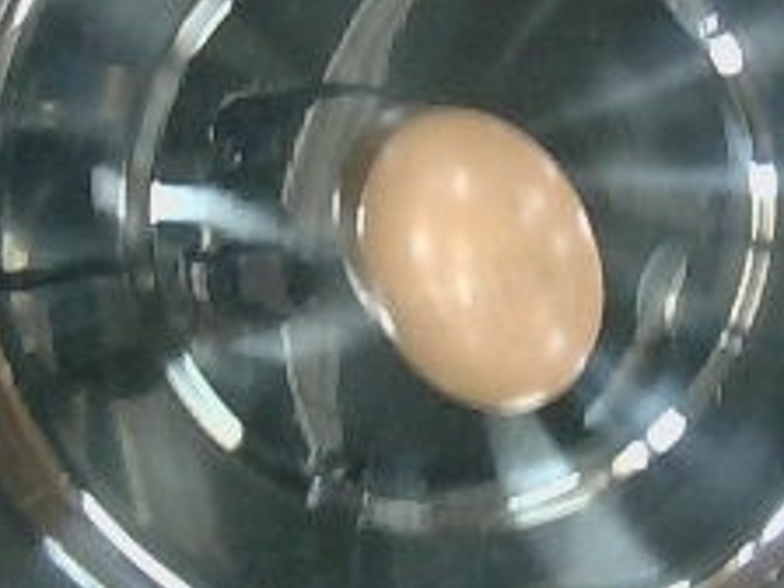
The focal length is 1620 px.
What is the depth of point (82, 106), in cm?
28.9
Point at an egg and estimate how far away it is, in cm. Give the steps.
Location: (477, 267)
Endpoints: (392, 129), (565, 388)
Size in pixels = √((565 − 392)² + (388 − 129)²) = 311 px
Real size ≈ 5.7 cm
Distance = focal length × real size / size in pixels = 1620 × 5.7 / 311 = 29.7 cm
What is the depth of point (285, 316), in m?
0.314
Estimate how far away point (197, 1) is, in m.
0.295
